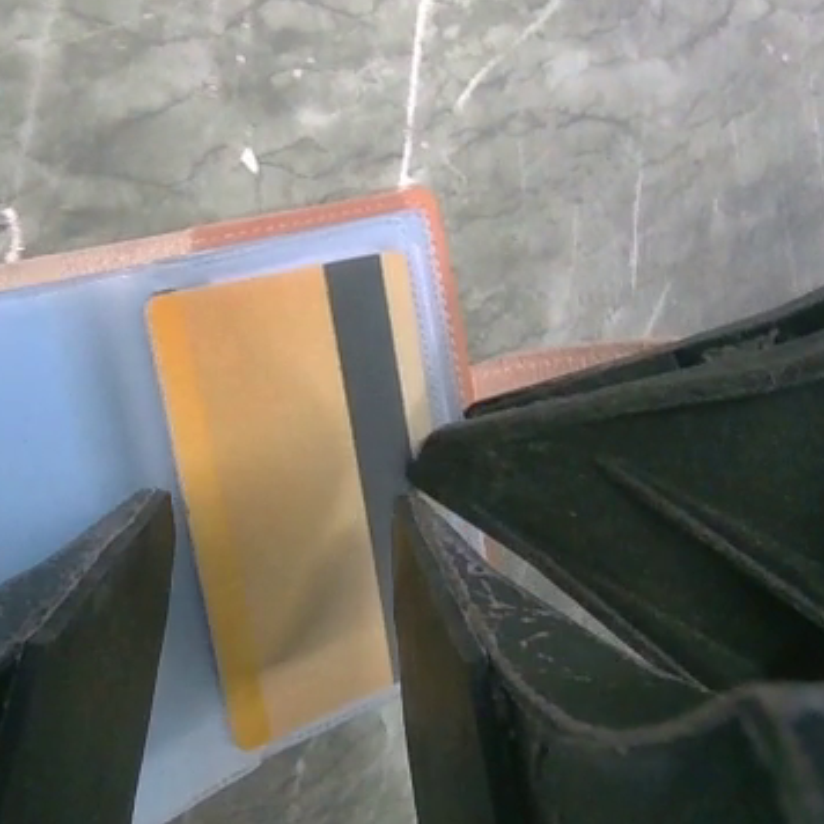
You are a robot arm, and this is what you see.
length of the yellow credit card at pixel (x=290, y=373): 8.3 cm.
